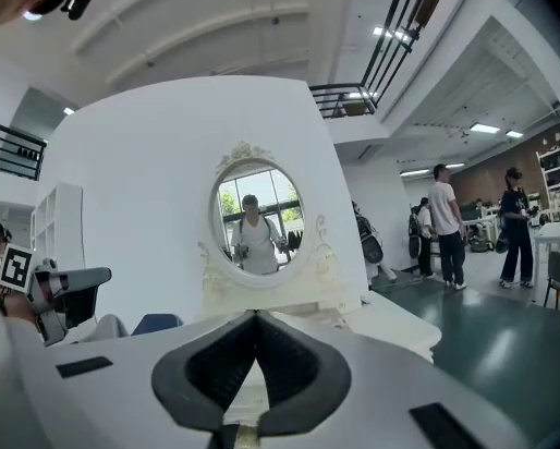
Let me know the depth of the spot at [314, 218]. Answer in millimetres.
760 mm or so.
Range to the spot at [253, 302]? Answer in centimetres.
Looks like 71 cm.
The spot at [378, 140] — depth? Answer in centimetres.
It's roughly 256 cm from the lens.
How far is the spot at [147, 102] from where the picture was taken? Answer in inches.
It's 34 in away.
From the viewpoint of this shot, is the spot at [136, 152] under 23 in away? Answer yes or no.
no
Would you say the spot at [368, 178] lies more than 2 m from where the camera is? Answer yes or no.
yes
